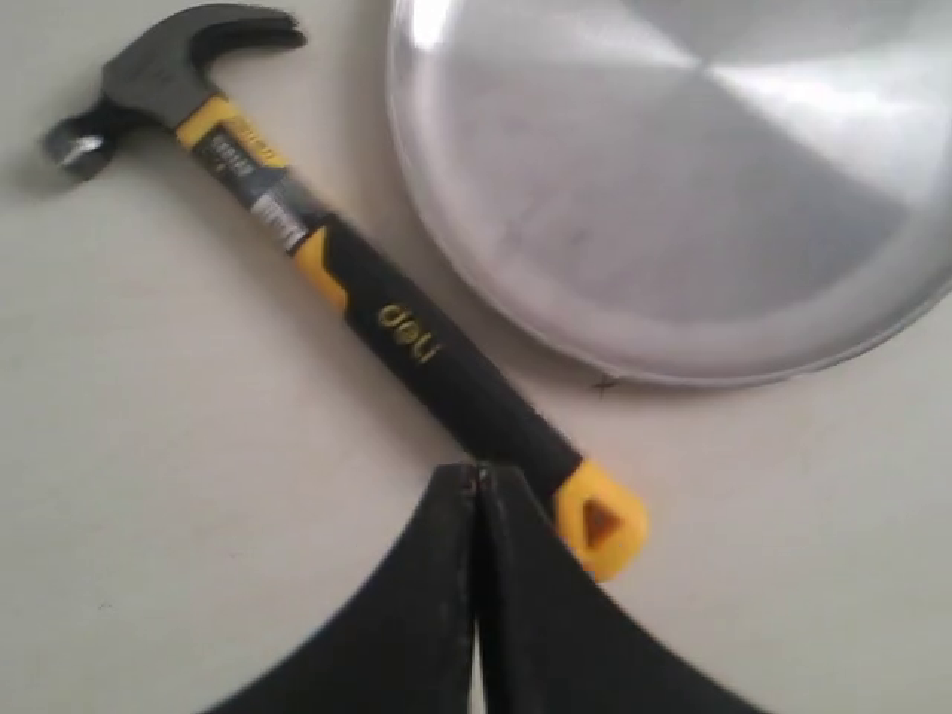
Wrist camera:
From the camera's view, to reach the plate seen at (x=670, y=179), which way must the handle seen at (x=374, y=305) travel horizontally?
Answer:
right
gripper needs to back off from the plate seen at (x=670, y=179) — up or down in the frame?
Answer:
down
